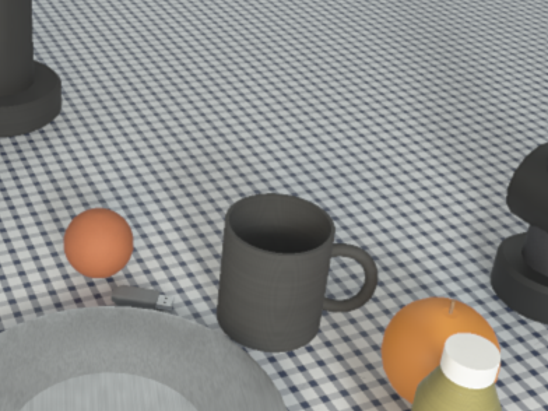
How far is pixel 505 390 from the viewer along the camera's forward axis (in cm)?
68.2

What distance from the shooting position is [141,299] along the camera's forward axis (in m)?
0.70

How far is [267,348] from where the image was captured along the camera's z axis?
68.4cm

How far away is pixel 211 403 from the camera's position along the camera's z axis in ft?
2.05

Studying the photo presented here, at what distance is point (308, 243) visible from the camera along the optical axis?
71.5 centimetres

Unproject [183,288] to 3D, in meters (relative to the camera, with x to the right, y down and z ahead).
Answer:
(-0.073, 0.067, 0.737)

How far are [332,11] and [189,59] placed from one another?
280 mm

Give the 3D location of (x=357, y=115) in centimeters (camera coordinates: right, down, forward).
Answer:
(9.3, -10.1, 103.0)

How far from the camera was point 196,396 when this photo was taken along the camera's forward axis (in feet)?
2.07

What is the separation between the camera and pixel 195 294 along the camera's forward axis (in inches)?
28.85

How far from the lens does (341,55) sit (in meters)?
1.17
